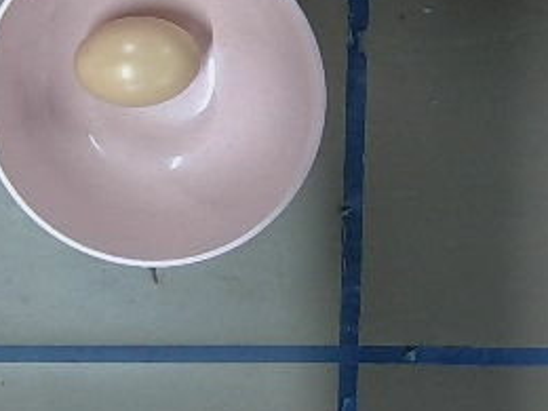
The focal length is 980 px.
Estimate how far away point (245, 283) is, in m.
0.51
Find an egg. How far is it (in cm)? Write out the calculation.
Location: (135, 62)
Endpoints: (76, 61), (201, 61)
Apparent size = 201 - 76 = 125 px
True size ≈ 5.7 cm
Depth = focal length * true size / apparent size = 980 * 5.7 / 125 = 44.7 cm
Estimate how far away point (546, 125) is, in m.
0.49
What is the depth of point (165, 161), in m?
0.48
